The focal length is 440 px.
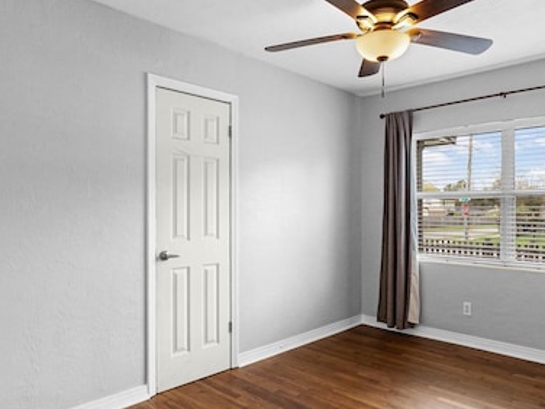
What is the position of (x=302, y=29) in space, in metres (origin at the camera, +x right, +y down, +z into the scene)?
(0.22, -1.23, 3.09)

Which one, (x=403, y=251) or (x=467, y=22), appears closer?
(x=467, y=22)

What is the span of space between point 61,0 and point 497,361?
408 centimetres

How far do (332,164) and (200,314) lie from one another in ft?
6.77

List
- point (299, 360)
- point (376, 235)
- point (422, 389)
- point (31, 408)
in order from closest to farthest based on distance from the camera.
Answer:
point (31, 408) → point (422, 389) → point (299, 360) → point (376, 235)

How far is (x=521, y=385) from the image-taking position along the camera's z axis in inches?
119

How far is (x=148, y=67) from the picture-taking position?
121 inches

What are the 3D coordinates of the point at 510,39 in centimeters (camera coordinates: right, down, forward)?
(179, -123, 314)

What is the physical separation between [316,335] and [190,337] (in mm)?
1458

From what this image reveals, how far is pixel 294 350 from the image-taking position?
397 cm

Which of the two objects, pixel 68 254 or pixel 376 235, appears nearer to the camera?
pixel 68 254

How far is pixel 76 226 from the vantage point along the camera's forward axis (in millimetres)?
2744

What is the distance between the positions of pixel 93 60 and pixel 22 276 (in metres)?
1.35

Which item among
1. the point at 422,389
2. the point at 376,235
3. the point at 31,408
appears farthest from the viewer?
the point at 376,235

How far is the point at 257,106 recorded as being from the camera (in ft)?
12.4

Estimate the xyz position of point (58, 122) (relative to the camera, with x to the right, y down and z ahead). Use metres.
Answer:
(-1.24, -0.48, 2.69)

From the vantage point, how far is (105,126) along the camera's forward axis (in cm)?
288

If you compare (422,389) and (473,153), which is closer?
(422,389)

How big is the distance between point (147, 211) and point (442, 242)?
2793 mm

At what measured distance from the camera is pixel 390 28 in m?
2.25

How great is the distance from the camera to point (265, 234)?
12.7 feet

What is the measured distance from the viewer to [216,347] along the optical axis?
3477 mm

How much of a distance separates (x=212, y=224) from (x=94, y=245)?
0.92m
